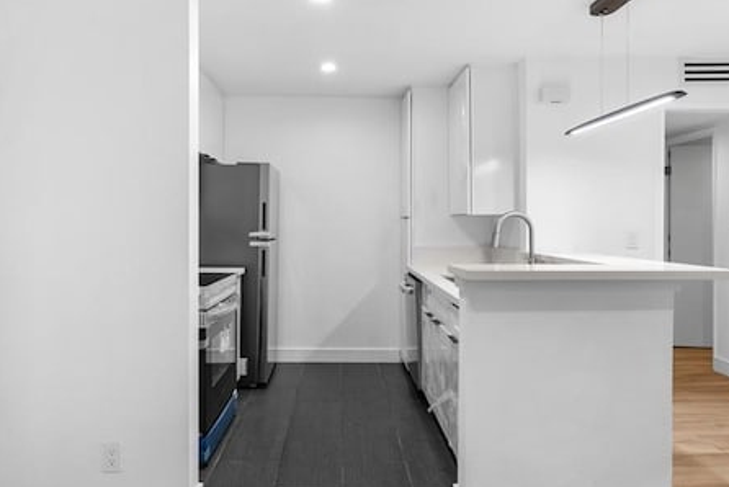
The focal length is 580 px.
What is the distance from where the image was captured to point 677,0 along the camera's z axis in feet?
9.85

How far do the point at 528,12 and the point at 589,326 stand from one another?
1784 mm

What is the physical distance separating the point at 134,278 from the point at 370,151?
321 centimetres

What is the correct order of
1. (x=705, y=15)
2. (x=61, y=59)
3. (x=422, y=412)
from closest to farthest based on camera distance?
(x=61, y=59) < (x=705, y=15) < (x=422, y=412)

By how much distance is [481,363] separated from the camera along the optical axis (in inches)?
91.7

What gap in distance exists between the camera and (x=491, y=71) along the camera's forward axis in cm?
414

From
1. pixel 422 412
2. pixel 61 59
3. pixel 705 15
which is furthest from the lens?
pixel 422 412

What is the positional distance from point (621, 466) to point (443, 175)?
281 centimetres

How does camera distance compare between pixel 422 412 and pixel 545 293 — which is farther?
pixel 422 412

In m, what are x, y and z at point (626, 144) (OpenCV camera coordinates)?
(1.82, -0.69, 4.03)

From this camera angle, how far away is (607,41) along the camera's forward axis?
145 inches

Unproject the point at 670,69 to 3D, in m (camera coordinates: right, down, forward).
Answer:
(2.12, -1.21, 4.02)

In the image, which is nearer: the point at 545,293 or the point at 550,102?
the point at 545,293

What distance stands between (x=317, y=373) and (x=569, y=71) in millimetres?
3013

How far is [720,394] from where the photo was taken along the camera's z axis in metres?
4.37

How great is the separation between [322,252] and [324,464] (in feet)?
8.07

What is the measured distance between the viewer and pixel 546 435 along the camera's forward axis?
7.71 ft

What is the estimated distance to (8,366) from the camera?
88.7 inches

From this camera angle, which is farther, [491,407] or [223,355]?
[223,355]

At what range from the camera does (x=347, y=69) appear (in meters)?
4.23

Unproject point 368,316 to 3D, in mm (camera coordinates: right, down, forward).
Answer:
(34, 652, 5207)

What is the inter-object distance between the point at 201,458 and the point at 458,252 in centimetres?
261

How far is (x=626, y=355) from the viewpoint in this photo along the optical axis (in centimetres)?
236
